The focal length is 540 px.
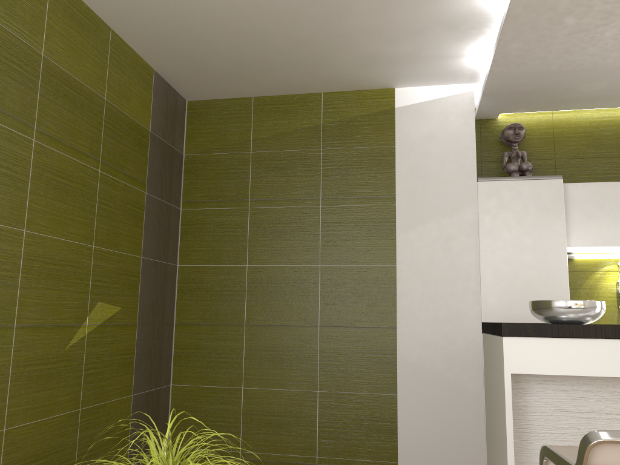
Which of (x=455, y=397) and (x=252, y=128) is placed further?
(x=252, y=128)

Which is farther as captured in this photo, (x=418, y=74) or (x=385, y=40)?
(x=418, y=74)

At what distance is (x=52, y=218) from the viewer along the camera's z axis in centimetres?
254

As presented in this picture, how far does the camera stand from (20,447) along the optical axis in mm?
2319

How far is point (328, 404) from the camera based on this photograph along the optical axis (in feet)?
11.6

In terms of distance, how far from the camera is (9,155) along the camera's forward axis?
7.49 ft

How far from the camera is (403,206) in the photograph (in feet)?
12.0

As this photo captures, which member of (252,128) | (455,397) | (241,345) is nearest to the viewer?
(455,397)

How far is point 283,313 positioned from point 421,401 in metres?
1.07

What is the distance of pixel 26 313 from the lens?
237 cm

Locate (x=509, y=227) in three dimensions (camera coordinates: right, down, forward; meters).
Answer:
(1.30, -0.03, 3.50)

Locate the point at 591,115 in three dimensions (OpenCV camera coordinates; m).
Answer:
(2.08, -0.86, 3.96)

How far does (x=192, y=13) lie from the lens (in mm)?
2893

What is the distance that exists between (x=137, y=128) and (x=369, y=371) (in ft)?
7.04

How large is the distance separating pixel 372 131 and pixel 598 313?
6.52 feet

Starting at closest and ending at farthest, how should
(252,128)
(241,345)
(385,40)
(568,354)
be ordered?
(568,354), (385,40), (241,345), (252,128)

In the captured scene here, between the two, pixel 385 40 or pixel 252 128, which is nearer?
pixel 385 40

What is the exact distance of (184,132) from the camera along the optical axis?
4040 mm

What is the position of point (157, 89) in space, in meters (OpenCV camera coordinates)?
(-1.03, -0.96, 3.61)

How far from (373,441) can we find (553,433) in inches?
56.8

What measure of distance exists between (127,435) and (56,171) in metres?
1.62

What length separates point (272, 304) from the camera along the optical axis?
3.71 meters

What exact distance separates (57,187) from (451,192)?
7.84ft
